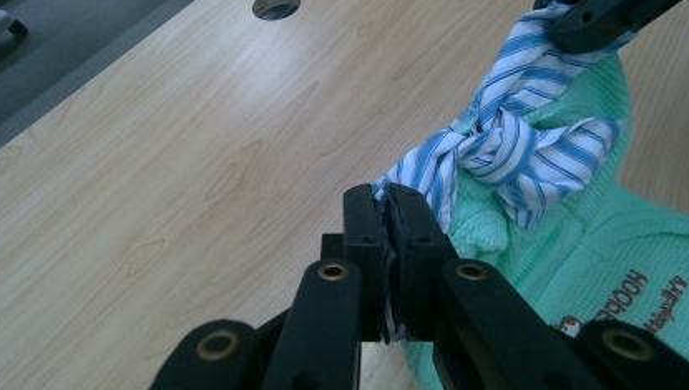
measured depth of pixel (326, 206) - 10 inches.
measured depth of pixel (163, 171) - 11 inches.
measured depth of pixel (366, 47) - 12 inches.
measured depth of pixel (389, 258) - 3 inches.
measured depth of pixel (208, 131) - 11 inches.
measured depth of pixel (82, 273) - 9 inches.
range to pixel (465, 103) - 11 inches.
